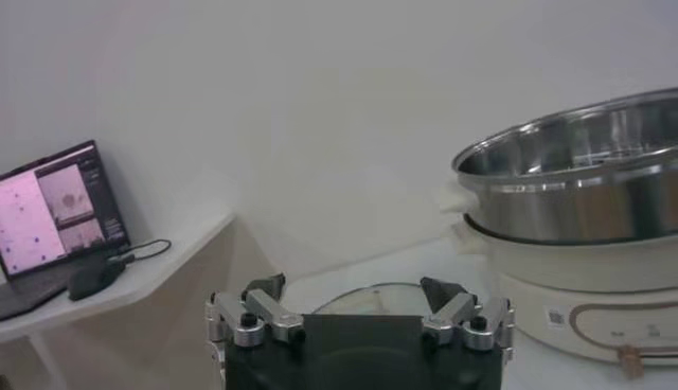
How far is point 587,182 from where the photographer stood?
0.952ft

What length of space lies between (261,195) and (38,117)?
0.551 metres

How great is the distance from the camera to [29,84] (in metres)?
0.781

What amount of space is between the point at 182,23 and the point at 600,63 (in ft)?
2.666

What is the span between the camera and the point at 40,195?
2.634 feet

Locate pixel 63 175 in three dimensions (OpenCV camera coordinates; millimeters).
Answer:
(-637, -48, 791)

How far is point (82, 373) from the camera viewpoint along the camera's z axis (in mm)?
970

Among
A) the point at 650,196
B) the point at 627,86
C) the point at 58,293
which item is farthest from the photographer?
the point at 627,86

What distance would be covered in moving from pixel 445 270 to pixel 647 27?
55.5 cm

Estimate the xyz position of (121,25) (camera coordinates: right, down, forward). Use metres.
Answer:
(-0.462, -0.358, 0.726)

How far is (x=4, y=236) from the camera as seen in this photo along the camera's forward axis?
0.825 meters

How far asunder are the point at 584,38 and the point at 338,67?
17.83 inches

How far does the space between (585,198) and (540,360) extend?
213 millimetres

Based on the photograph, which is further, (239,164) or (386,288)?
(239,164)

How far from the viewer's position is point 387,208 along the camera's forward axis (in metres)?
0.759

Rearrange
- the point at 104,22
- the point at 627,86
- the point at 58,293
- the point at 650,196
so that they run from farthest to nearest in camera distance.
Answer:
the point at 104,22 → the point at 627,86 → the point at 58,293 → the point at 650,196

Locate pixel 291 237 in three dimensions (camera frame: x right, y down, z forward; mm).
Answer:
(-112, 95, 802)

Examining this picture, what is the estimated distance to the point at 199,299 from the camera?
87.2 cm

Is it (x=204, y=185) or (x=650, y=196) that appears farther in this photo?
(x=204, y=185)

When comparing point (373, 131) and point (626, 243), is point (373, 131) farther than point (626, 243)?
Yes

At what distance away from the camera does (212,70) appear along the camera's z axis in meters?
0.727

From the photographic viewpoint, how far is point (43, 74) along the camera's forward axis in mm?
772

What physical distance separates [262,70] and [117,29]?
0.325 m
